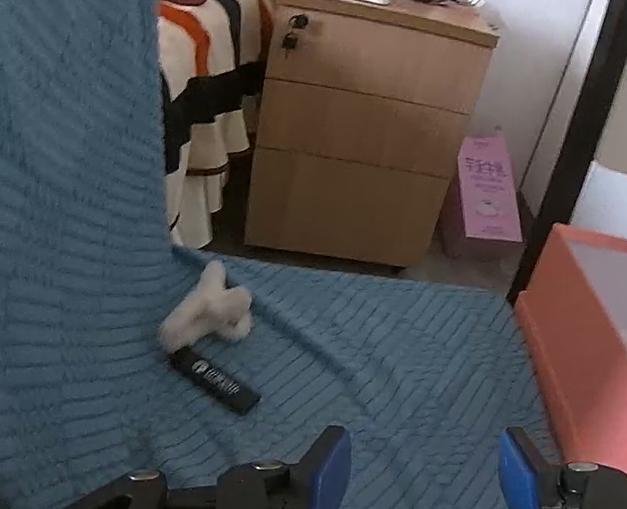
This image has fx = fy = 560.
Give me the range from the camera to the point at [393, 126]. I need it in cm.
109.1 centimeters

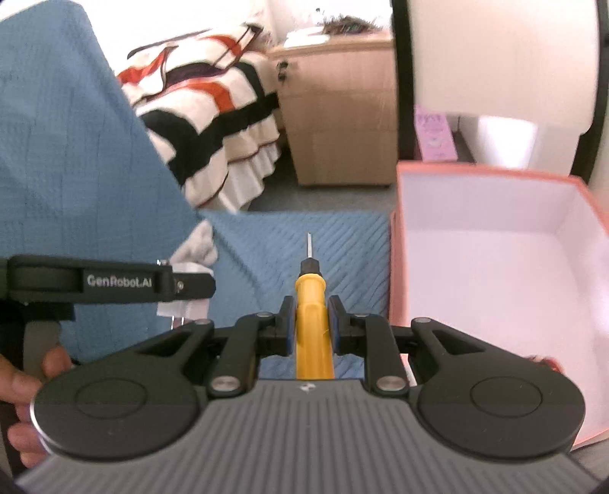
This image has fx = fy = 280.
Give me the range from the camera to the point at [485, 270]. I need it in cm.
34.3 centimeters

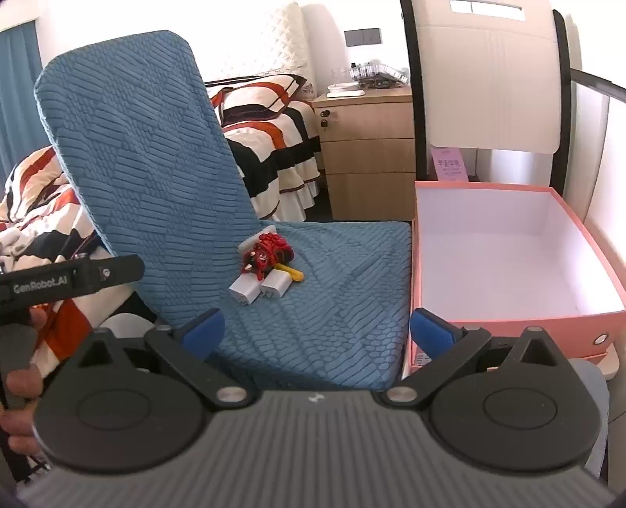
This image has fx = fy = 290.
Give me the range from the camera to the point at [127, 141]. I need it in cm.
37.4 centimeters

